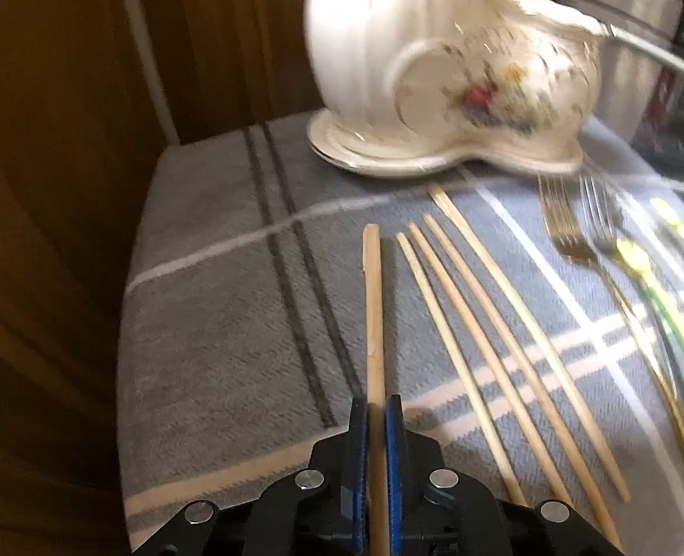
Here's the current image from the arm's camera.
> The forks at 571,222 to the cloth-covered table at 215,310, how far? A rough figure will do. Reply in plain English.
Straight-line distance, the forks at 571,222 to the cloth-covered table at 215,310: 21 cm.
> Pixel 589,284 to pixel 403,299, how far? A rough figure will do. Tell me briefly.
Straight-line distance, pixel 589,284 to pixel 403,299: 10 cm.
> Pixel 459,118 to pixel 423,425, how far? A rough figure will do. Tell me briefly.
Straight-line distance, pixel 459,118 to pixel 423,425: 15 cm.
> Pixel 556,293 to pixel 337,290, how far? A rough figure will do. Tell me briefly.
Straight-line distance, pixel 556,293 to pixel 337,290: 11 cm.
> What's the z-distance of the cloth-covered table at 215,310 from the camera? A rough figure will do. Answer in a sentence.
The picture puts the cloth-covered table at 215,310 at a depth of 16 cm.
